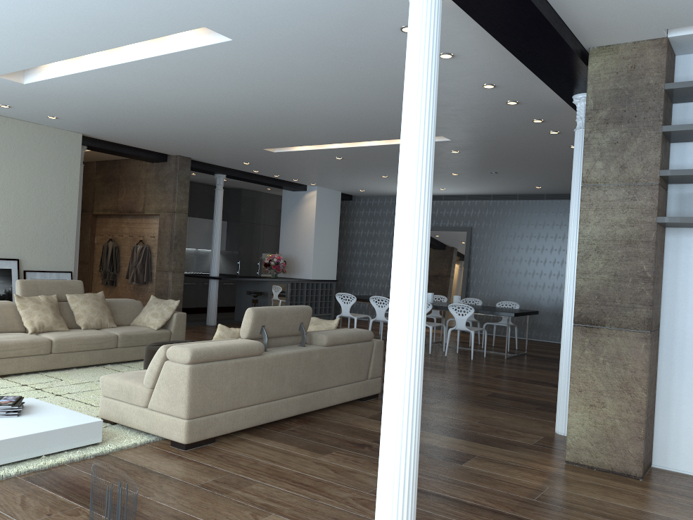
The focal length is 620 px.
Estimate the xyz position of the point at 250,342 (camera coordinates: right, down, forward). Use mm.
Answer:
(-738, 630, 4781)

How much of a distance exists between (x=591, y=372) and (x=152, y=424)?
3.13 m

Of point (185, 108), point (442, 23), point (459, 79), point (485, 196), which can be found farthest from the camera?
point (485, 196)

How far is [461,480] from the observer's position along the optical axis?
3.99 metres

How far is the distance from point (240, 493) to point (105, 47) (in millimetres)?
3727

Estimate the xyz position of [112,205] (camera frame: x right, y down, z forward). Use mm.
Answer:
(-4313, -1000, 11547)

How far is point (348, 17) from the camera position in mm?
4211

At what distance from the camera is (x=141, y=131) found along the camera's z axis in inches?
342

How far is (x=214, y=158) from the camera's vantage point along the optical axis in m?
10.7

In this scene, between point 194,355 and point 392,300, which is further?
point 194,355

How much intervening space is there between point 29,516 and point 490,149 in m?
6.98

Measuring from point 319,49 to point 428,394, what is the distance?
371 centimetres

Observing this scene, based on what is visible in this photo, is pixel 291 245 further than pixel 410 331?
Yes

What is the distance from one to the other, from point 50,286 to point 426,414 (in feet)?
15.0

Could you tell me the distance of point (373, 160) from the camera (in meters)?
9.87

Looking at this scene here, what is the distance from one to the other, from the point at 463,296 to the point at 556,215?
256cm

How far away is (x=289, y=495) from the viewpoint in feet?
11.7

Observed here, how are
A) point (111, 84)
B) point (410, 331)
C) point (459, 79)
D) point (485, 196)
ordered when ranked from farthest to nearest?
1. point (485, 196)
2. point (111, 84)
3. point (459, 79)
4. point (410, 331)

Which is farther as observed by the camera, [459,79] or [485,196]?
[485,196]

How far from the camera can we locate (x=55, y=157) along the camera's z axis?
8.78 meters

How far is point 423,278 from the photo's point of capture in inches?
112

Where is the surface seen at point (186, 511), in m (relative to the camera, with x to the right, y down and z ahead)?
(-0.84, 1.31, 3.26)

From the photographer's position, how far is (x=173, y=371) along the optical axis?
433 centimetres
